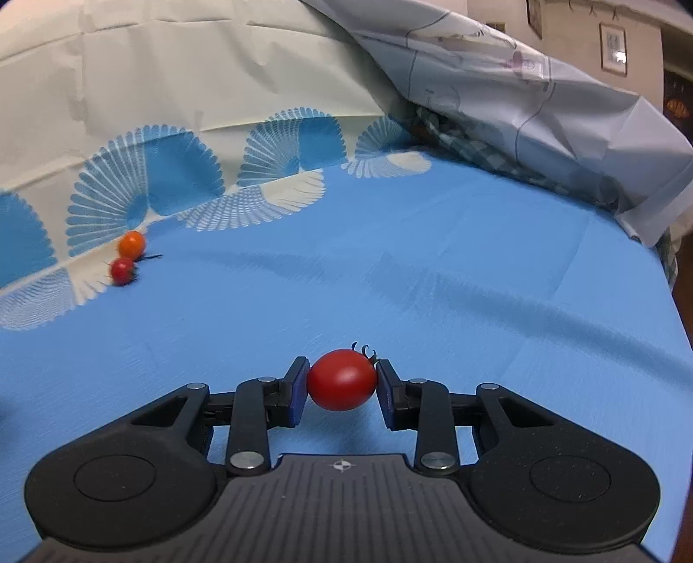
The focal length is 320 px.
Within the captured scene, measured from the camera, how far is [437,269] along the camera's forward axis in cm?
29.2

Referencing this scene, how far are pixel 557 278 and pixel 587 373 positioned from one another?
0.13 m

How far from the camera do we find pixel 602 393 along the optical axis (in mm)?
157

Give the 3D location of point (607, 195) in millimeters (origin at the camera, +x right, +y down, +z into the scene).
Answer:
(531, -192, 470)

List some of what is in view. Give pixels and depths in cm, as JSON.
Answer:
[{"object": "crumpled pale grey sheet", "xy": [541, 108], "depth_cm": 49.1}, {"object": "red cherry tomato", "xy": [341, 380], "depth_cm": 12.7}, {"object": "blue tablecloth", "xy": [433, 269], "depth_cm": 29.4}]

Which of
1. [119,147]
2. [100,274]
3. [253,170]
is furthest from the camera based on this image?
[253,170]

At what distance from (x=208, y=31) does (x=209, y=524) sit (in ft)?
2.07

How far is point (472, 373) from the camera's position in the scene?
0.618ft

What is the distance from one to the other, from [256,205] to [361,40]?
0.49 m

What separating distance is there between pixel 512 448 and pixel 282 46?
684 mm

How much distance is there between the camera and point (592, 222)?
41.6 cm

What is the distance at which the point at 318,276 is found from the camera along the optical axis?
0.954 feet

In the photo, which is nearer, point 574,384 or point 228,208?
point 574,384

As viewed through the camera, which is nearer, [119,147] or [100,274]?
[100,274]

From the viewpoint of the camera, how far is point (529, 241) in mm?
345

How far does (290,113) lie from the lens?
1.768 feet

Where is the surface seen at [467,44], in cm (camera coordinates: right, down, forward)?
(26.9, -53.5, 51.3)

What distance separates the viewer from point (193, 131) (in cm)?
42.4
